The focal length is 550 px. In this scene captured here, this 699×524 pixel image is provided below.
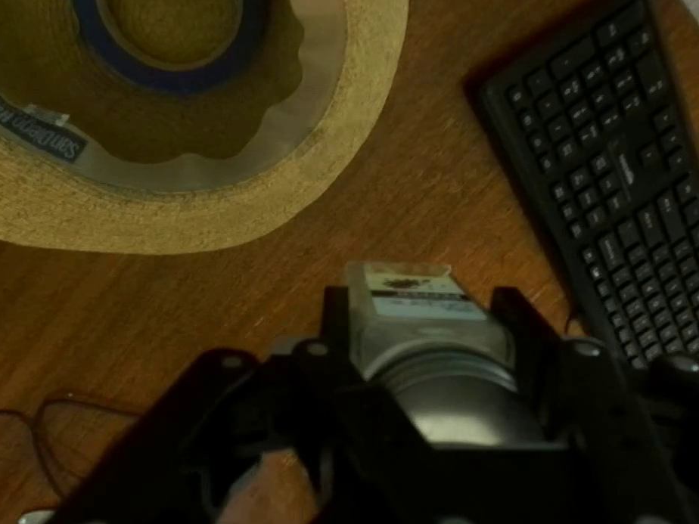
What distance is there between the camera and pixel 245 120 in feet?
1.05

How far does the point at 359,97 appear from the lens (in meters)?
0.30

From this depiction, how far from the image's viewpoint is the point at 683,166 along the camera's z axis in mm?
449

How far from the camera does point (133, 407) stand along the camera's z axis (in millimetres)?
451

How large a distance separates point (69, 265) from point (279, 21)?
0.23 metres

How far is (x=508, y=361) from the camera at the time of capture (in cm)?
14.9

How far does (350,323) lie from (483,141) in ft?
1.01

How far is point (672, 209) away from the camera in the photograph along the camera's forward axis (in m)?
0.46

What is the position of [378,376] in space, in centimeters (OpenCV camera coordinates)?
(0.7, 2.7, 13.1)

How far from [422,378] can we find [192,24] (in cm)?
29.0

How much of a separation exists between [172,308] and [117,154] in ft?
0.53

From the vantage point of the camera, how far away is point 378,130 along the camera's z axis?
1.310 feet

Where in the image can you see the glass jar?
(425, 319)

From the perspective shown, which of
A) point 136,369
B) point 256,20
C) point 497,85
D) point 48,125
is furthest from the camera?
point 136,369

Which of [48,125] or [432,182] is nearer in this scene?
[48,125]

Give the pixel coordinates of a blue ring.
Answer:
(172, 77)

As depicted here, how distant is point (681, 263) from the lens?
0.49 meters

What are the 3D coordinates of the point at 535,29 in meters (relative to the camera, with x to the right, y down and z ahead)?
(0.129, -0.162, 0.394)

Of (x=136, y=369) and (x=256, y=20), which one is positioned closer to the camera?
(x=256, y=20)
